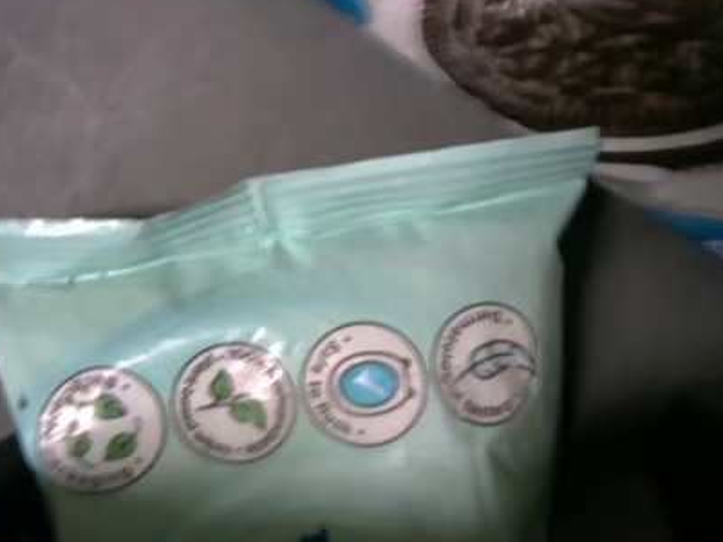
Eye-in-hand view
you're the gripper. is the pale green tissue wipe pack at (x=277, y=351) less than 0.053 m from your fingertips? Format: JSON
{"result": true}
